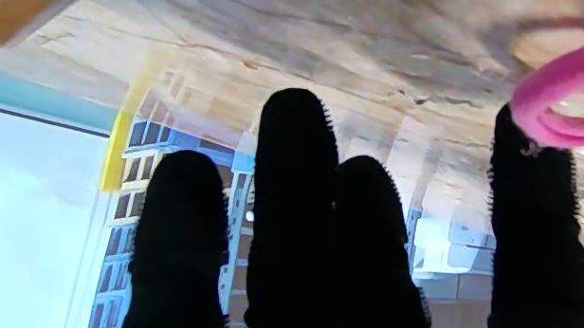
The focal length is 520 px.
1. Please give distance of the point at <446, 110> from the point at <484, 23>.
A) 4 inches B) 3 inches
B
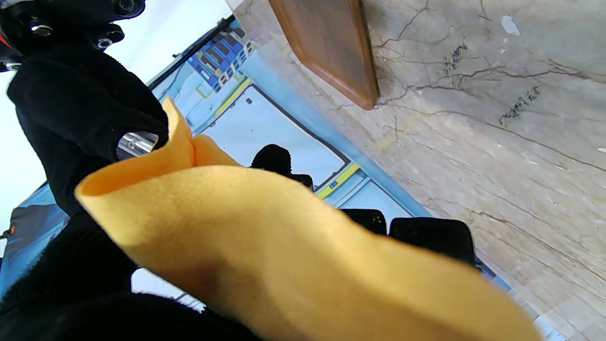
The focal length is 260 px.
2. Please give distance of the point at <16, 183> from the cloth at pixel <265, 236>.
A) 59 inches B) 30 inches
A
